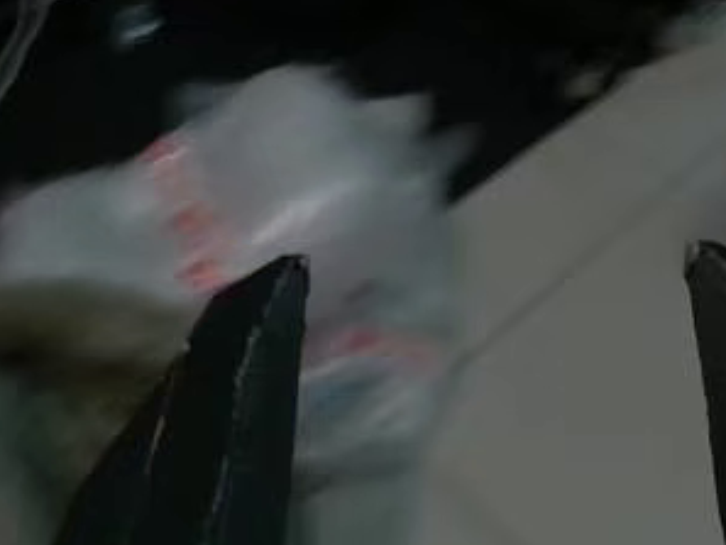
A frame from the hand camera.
Query: What's the depth to the point at (343,157), in centimetres? Reply in plain English.
Result: 97.5cm, roughly.
Query: What's the depth to the point at (394,436), in centimetres? Reply in plain English.
Result: 98.9cm, roughly.
Query: What's the depth to the point at (147,199), in centimetres? Reply in plain English.
Result: 97.4cm, roughly.
Query: What's the depth to the point at (455,387), in centimetres? Reply in plain English.
Result: 104.1cm, roughly.
Query: What's the depth to the point at (367,521), in centimetres? Reply in plain English.
Result: 95.5cm, roughly.
Query: What's the depth to the point at (201,213), in centimetres? Reply in plain English.
Result: 94.9cm, roughly.
Query: what is distance of the point at (370,204) to the camera
I need it in centimetres. Reply in plain English.
Result: Roughly 97.5cm.
Query: Find the distance between the point at (343,157) and the point at (394,436). I need it in centimetres. Reply in plain English.
Result: Close to 27.5cm.
